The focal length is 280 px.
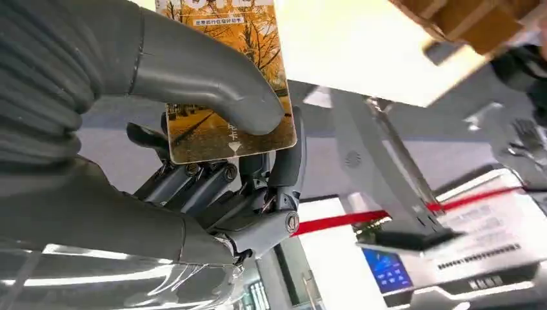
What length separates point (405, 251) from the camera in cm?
131.2

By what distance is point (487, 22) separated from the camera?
0.190m

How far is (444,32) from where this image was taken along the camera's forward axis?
0.651 ft
